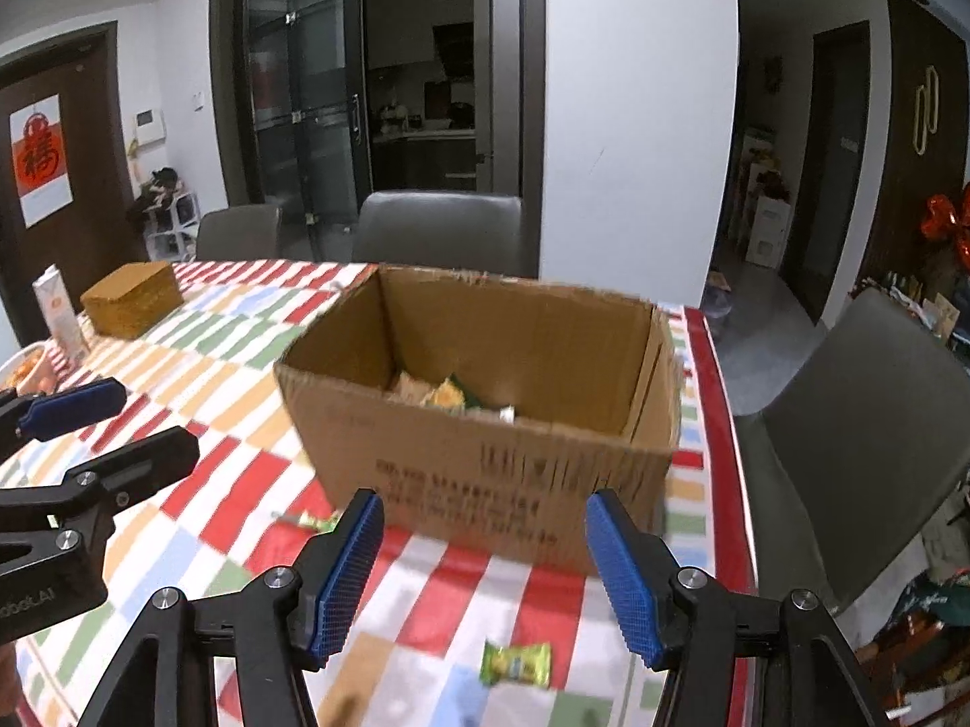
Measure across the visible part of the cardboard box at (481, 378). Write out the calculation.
Real size ≈ 19.5 cm
Opposite edges: (449, 541), (501, 278)
Apparent size = √((501 − 449)² + (541 − 278)²) = 268 px
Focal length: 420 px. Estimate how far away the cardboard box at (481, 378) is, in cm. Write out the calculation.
Depth = focal length × real size ÷ apparent size = 420 × 19.5 ÷ 268 = 30.6 cm
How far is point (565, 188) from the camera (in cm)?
121.7
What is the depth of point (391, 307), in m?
0.346
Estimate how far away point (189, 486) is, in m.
0.325
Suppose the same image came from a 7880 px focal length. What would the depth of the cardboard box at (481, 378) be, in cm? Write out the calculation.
Depth = focal length × real size ÷ apparent size = 7880 × 19.5 ÷ 268 = 573.4 cm
